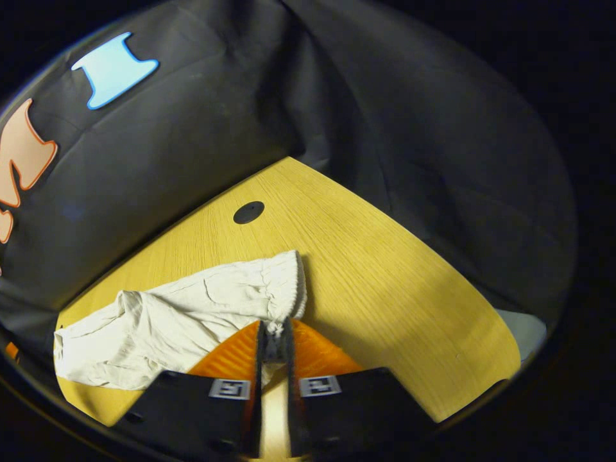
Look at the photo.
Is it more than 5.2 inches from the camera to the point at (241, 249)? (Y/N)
Y.
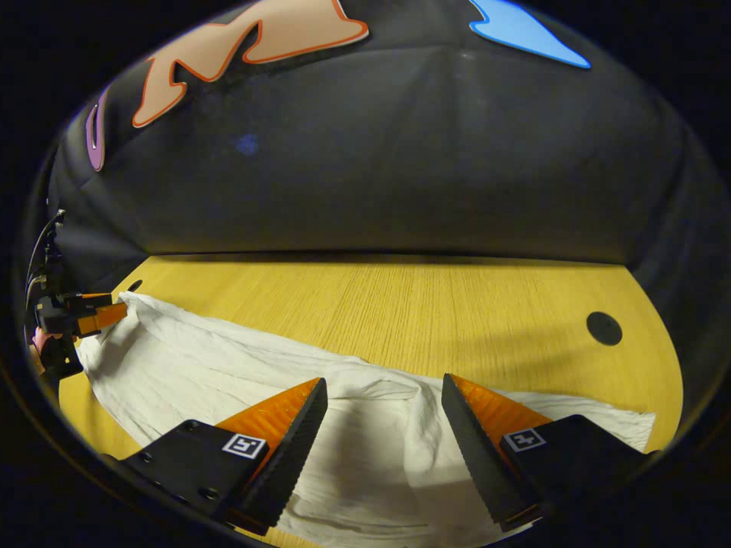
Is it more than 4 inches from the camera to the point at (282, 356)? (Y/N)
Y.
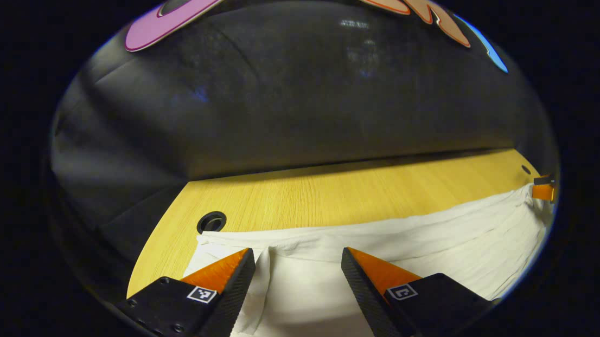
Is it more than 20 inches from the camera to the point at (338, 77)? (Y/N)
N.
